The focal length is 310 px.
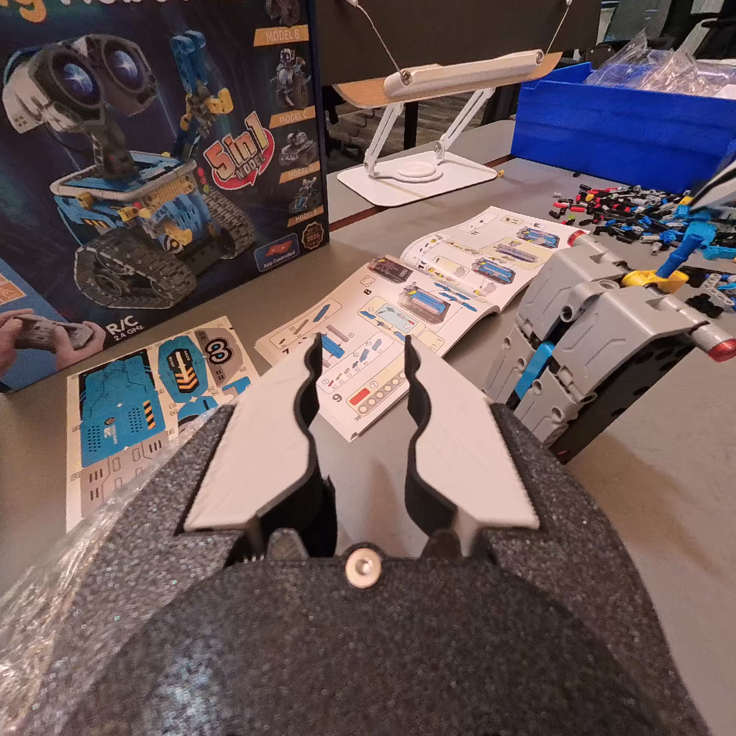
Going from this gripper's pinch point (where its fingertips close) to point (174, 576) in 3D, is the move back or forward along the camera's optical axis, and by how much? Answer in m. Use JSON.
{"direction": "back", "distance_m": 0.099}

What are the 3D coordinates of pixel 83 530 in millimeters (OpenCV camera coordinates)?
(-128, 73, 139)

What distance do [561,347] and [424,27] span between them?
1.291ft

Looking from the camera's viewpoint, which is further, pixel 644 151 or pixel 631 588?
pixel 644 151

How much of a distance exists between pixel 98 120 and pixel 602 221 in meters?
0.496

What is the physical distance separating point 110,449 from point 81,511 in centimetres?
3.9

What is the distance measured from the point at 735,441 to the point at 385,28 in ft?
1.488

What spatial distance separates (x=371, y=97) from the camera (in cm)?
32.9

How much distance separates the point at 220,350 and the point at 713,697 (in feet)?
1.094

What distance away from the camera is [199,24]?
0.192m

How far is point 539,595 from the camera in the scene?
0.048 meters

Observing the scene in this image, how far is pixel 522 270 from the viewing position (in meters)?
0.298

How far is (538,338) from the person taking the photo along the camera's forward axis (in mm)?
151

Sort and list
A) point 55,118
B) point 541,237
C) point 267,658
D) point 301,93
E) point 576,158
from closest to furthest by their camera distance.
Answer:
point 267,658
point 55,118
point 301,93
point 541,237
point 576,158

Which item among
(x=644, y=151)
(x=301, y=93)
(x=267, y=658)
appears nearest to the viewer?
(x=267, y=658)

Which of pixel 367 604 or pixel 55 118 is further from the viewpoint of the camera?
pixel 55 118

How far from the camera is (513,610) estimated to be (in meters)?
0.047

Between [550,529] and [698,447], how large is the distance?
0.700 ft

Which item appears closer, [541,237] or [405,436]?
[405,436]

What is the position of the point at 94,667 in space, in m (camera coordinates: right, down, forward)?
(-0.039, 0.043, 0.044)

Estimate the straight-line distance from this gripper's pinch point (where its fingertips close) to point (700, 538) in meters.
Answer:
0.200

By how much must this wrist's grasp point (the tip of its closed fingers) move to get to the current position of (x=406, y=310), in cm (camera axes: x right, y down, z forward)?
(3.3, -3.5, 11.2)

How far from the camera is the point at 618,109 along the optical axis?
0.412 metres

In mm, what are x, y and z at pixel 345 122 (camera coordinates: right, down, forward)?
(-177, -1942, 2439)

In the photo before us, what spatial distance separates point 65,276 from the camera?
0.220 metres

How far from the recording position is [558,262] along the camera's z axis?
0.134 metres

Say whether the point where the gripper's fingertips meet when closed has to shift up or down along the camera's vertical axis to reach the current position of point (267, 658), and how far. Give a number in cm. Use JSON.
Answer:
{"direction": "down", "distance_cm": 5.4}
